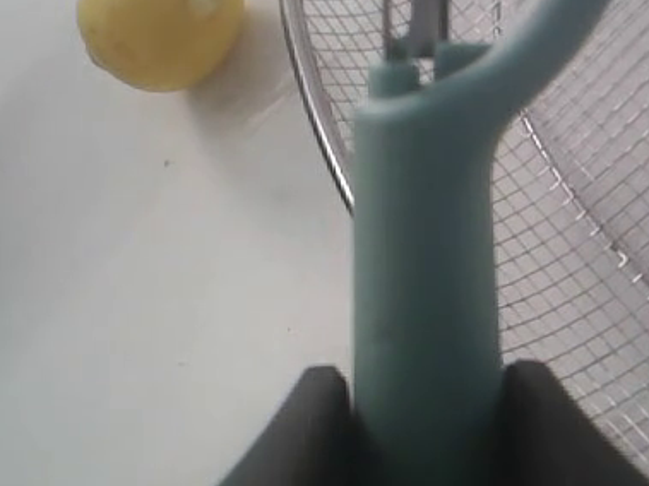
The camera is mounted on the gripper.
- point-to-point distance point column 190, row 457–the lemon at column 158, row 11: 16.6 centimeters
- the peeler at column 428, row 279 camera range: 11.0 centimeters
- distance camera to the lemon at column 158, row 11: 31.4 centimeters
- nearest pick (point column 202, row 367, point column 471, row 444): point column 471, row 444
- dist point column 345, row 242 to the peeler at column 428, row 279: 19.8 centimeters
